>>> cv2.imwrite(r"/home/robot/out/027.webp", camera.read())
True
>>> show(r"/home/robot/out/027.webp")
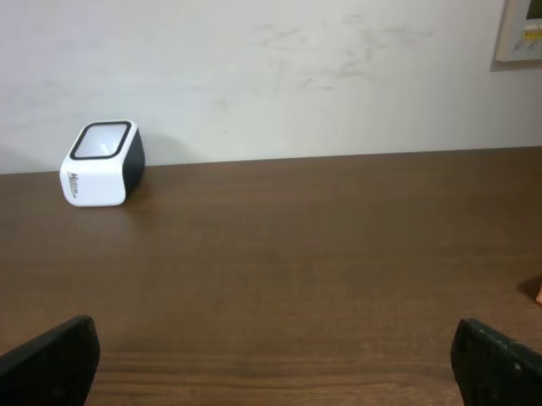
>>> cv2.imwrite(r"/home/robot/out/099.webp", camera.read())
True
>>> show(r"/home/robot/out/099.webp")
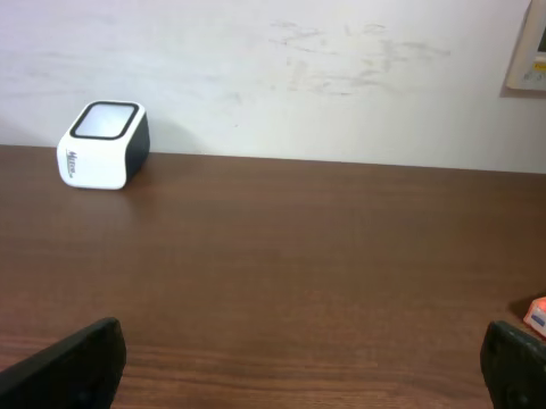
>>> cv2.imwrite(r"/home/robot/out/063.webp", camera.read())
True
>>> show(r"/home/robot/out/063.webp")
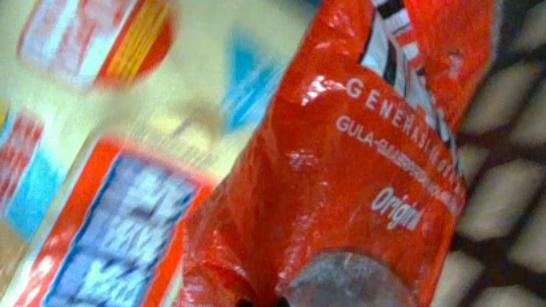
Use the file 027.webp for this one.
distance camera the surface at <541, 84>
56.7 centimetres

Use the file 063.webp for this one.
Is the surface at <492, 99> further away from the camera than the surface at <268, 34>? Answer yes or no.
Yes

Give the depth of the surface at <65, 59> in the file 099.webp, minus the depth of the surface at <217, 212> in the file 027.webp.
9.0 centimetres

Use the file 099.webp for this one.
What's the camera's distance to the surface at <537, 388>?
7.0 centimetres

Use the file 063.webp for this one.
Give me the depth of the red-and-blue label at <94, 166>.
12.0 centimetres

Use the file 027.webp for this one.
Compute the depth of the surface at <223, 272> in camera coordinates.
38.4 centimetres

